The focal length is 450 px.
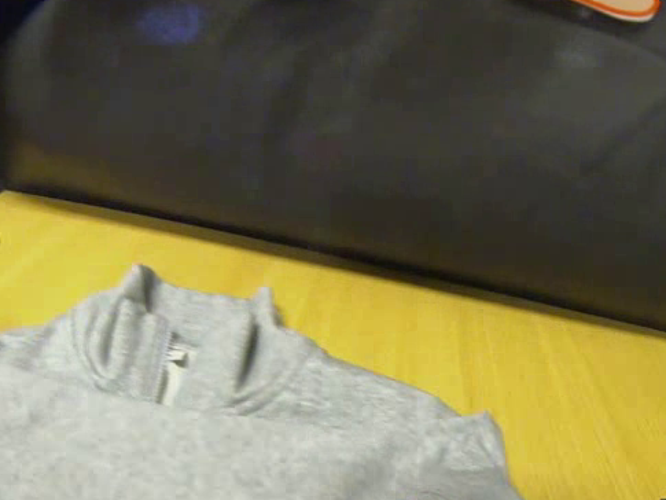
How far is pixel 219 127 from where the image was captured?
1.112 ft

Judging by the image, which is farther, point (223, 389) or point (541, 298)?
point (541, 298)

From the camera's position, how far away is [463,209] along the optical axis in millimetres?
331

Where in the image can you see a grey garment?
(221,471)

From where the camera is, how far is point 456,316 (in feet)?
1.133

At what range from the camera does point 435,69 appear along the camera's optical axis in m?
0.282

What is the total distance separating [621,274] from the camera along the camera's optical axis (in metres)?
0.310

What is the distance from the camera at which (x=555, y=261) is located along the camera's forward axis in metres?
0.322

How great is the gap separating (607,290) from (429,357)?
0.176m

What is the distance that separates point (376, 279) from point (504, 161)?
0.154 metres

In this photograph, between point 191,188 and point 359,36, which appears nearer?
point 359,36

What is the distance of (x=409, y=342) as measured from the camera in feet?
1.030

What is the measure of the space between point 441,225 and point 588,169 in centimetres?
12.4

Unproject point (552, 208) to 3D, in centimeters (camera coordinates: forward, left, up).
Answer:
(30.3, -16.3, 4.0)

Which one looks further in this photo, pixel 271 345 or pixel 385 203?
pixel 385 203

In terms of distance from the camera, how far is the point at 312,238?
1.223 ft

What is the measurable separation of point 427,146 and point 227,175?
0.164m

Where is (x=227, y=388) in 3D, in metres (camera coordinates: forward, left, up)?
(0.255, 0.071, -0.087)
